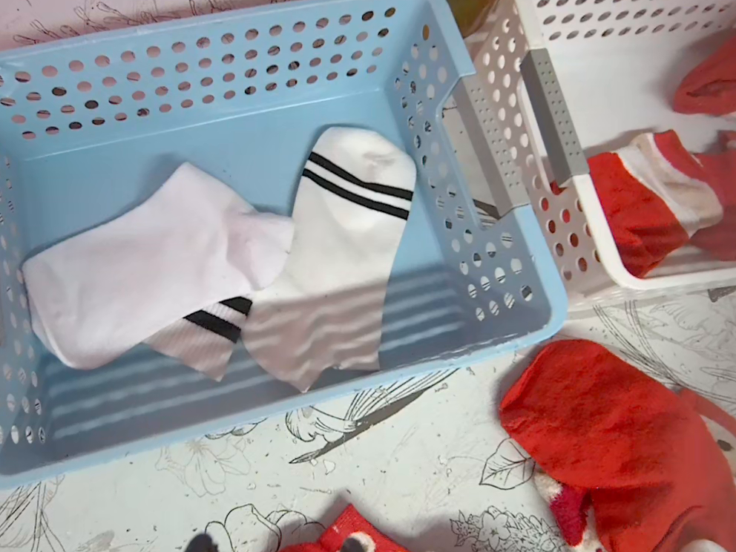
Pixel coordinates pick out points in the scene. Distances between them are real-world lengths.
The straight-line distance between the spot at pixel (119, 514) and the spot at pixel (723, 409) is 39.6 centimetres.
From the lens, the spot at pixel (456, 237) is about 34.2 centimetres away.
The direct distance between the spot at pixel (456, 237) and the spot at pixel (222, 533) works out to 22.4 centimetres.
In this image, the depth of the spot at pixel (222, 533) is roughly 27.6 centimetres.
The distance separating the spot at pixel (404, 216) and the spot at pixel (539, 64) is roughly 11.5 centimetres.
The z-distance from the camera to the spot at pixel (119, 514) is 26.4 centimetres.
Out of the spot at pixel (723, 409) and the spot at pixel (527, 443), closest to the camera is the spot at pixel (527, 443).
